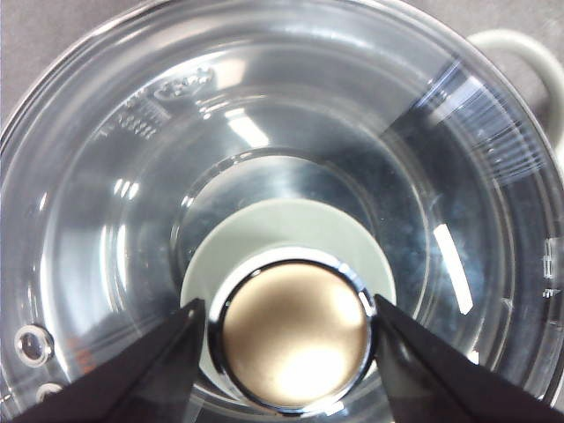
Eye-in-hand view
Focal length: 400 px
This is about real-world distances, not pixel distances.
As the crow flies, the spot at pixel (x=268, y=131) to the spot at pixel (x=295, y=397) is 6.7 inches.
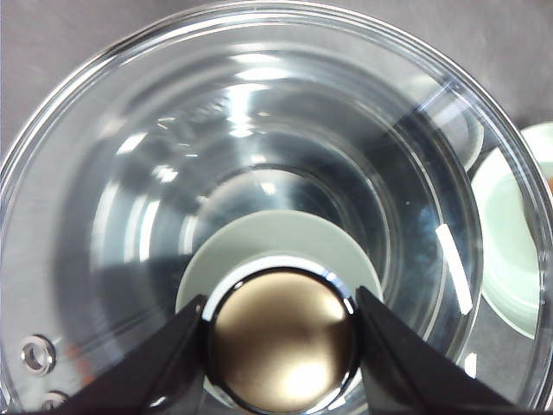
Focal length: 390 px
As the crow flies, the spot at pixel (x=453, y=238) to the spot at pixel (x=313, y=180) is 4.4 inches.
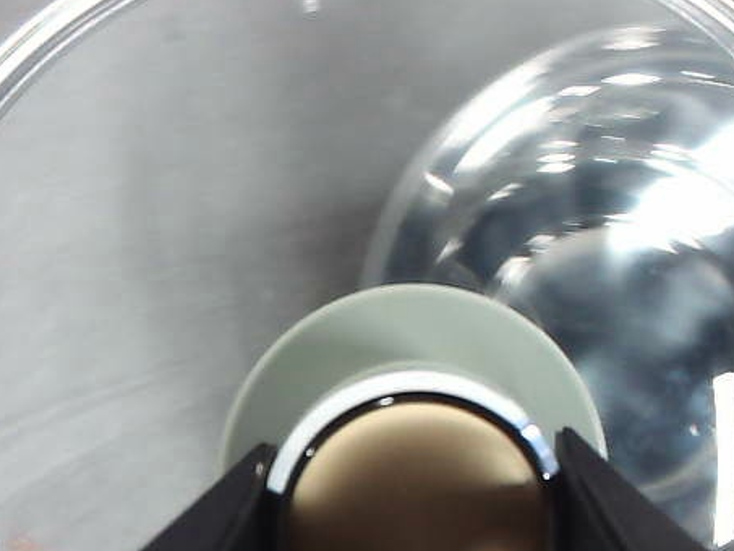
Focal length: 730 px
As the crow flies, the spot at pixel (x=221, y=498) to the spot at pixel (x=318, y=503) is 0.5 inches.
